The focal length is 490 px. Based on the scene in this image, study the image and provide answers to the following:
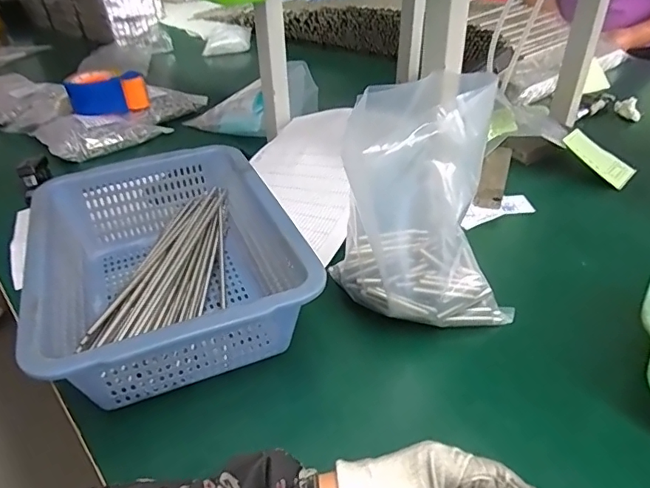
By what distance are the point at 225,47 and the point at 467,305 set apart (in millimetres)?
1236

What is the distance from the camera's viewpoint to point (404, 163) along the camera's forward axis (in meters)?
0.357

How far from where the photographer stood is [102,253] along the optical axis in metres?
0.559

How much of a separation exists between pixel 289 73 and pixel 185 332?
58.7 cm

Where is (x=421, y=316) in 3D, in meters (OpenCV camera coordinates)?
(0.087, 0.066, 0.447)

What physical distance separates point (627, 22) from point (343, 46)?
3.070ft

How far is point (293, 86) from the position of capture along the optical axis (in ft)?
2.716

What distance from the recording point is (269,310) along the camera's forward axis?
356mm

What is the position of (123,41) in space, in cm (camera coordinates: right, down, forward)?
(-66.9, -67.3, 158.0)

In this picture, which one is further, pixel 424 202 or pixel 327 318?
pixel 327 318

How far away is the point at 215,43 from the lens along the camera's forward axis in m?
1.455

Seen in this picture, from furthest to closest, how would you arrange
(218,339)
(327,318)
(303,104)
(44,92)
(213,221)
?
(44,92), (303,104), (213,221), (327,318), (218,339)

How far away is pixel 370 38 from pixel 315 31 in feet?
0.726

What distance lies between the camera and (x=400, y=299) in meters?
0.441

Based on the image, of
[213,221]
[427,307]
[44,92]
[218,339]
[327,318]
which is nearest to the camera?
[218,339]

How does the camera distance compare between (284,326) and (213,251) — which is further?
(213,251)

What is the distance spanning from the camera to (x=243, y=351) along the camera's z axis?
40.4 centimetres

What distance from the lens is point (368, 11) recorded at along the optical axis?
4.163 ft

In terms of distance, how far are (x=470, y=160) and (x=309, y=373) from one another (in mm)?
265

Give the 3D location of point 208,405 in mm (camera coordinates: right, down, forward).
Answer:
(-116, 161, 480)

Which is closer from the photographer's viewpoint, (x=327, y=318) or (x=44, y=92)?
(x=327, y=318)

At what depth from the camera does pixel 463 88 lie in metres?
0.386

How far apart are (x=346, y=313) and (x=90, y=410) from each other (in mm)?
254
